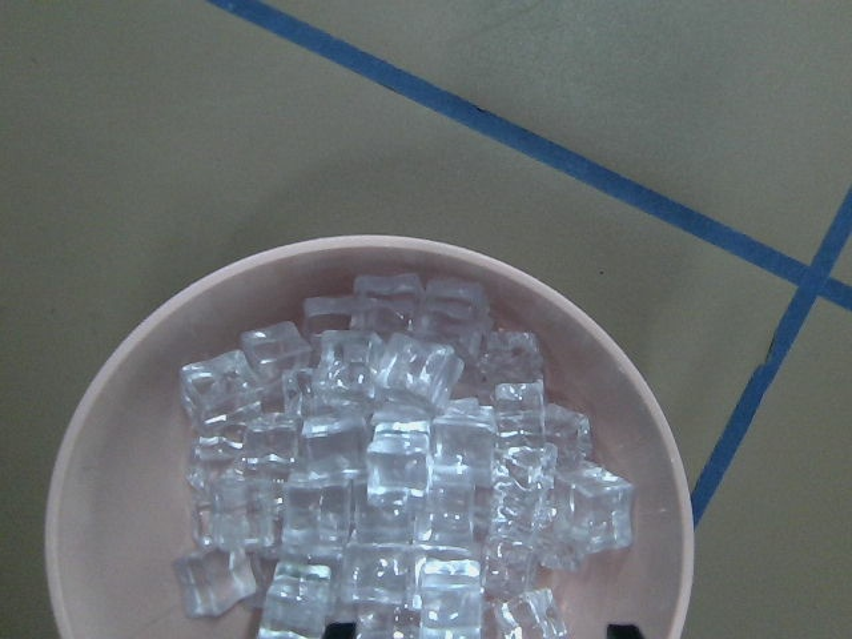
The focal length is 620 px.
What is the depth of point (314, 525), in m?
0.233
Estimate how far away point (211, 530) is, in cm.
23.9
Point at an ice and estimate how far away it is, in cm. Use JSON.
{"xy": [214, 578], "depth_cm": 24.3}
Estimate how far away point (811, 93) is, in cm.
27.6
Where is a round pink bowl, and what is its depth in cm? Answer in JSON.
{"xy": [120, 493], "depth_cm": 21.8}
